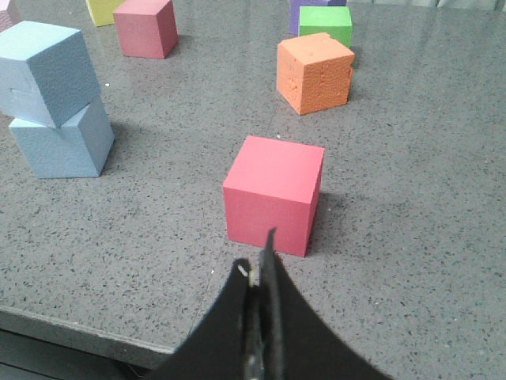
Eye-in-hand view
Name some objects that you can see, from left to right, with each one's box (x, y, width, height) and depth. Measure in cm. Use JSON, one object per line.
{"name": "light blue cube", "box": [0, 21, 100, 106], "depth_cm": 30.2}
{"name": "light blue cube", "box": [9, 97, 105, 81], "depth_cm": 34.2}
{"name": "pink cube", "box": [113, 0, 66, 59], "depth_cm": 50.9}
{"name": "pink cube", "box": [223, 136, 101, 120], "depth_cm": 26.8}
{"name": "orange cube", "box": [277, 32, 78, 83], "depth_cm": 39.9}
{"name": "green cube", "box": [299, 6, 54, 42], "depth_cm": 46.5}

